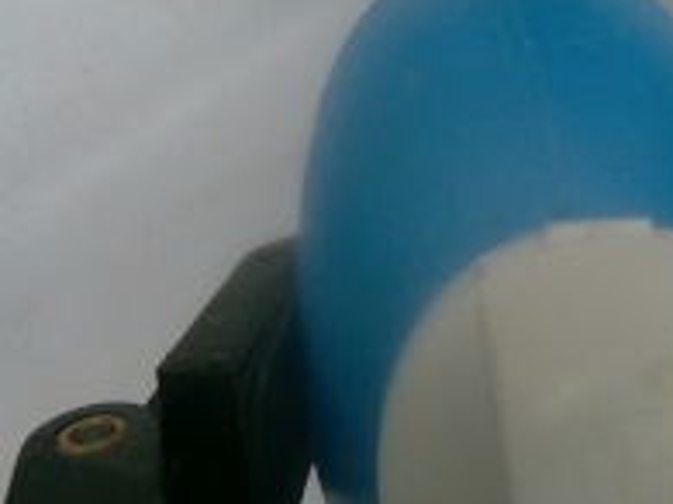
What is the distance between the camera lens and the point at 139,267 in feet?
0.814

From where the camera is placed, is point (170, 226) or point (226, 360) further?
point (170, 226)

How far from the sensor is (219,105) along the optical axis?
0.793 feet

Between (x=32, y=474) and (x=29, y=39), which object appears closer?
(x=32, y=474)

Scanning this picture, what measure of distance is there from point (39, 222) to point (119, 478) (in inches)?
7.86

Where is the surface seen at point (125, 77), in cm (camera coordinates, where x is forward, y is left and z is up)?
(24.5, 6.4, 5.4)

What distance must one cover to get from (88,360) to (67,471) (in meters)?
0.191

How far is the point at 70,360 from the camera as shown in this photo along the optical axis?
0.826ft

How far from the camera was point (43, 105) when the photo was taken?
24.8cm

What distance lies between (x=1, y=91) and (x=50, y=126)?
0.018 meters

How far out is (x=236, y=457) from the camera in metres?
0.074

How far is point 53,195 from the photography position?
0.250 metres

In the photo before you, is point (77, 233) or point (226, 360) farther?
point (77, 233)

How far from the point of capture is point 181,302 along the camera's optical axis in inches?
9.72

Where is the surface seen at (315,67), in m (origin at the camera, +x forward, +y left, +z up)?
(0.237, 0.006, 0.058)

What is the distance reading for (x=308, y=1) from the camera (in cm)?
23.6

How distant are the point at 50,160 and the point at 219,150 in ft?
0.172
